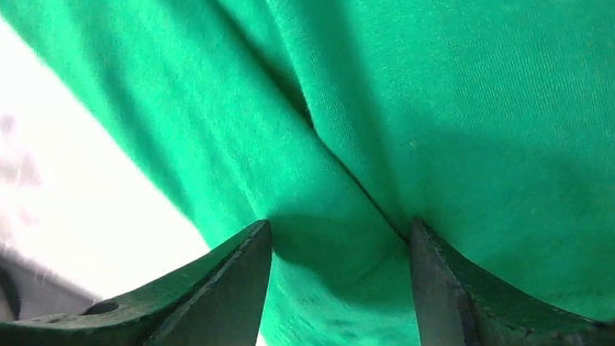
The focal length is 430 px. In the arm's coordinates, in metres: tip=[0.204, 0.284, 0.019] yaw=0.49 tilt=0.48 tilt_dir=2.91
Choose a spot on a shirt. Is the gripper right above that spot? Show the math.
Shirt: pixel (489, 81)
Going straight down, the gripper lands at: (339, 231)
Gap right in the image ≈ 0.040 m
Gap up in the image ≈ 0.057 m
Image right, in the arm's axes = (cos(yaw), sin(yaw)) = (cos(0.49), sin(0.49)) = (0.882, 0.471)
Image up, in the arm's axes = (-sin(yaw), cos(yaw)) = (-0.471, 0.882)
Move = gap right × image right + gap up × image up = 0.040 × (0.882, 0.471) + 0.057 × (-0.471, 0.882) = (0.008, 0.069) m
New position = tip + move = (0.204, 0.284) + (0.008, 0.069) = (0.212, 0.353) m
Length of the move = √(0.008² + 0.069²) = 0.069 m
Lined up (within 0.02 m)? 0.069 ≥ 0.02, so no
